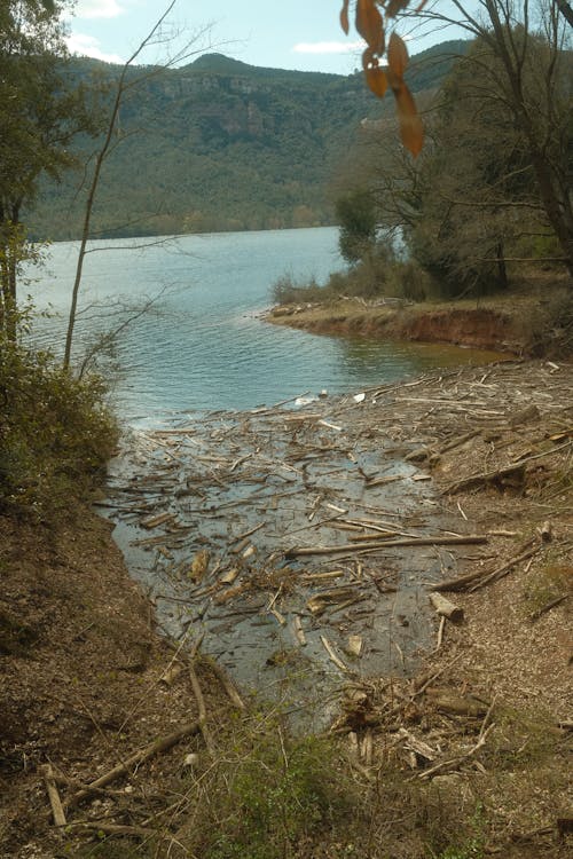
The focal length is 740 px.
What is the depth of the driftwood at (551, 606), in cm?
664.8
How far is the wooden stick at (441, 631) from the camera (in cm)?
678.5
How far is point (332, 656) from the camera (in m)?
6.578
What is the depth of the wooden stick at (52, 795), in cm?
413.7
